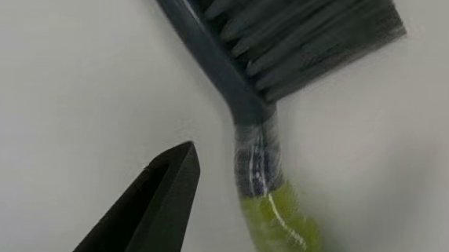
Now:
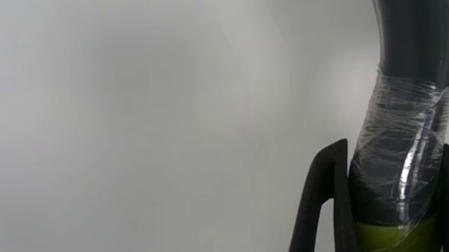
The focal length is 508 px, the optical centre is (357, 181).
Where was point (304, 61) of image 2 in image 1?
[219, 146]
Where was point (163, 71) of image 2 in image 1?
[112, 170]
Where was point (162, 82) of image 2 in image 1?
[113, 179]
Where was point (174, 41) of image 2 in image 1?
[116, 146]
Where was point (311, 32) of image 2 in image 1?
[220, 122]
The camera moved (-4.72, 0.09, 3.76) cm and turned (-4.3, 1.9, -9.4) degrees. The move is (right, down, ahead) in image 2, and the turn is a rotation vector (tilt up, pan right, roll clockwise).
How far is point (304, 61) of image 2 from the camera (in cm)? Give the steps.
Match in image 1: (219, 146)
Lens distortion: small
Corrected for the turn = (219, 146) rotated by (4.3, -1.9, 9.4) degrees = (210, 83)
Parallax in x = 210 − 304 = -94 px
Pixels from centre = 210 − 357 = -147 px
Depth = (focal length × move right − pixels from centre × move ahead) / parallax = (508 × (-4.72) − (-147) × 3.76) / (-94) = (-2397.76 − (-552.72)) / (-94) = -1845.04 / (-94) = 19.6 cm
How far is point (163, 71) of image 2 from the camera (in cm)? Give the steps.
Match in image 1: (112, 170)
Lens distortion: small
Corrected for the turn = (112, 170) rotated by (4.3, -1.9, 9.4) degrees = (97, 89)
Parallax in x = 97 − 163 = -66 px
Pixels from centre = 97 − 357 = -260 px
Depth = (focal length × move right − pixels from centre × move ahead) / parallax = (508 × (-4.72) − (-260) × 3.76) / (-66) = (-2397.76 − (-977.6)) / (-66) = -1420.16 / (-66) = 21.5 cm
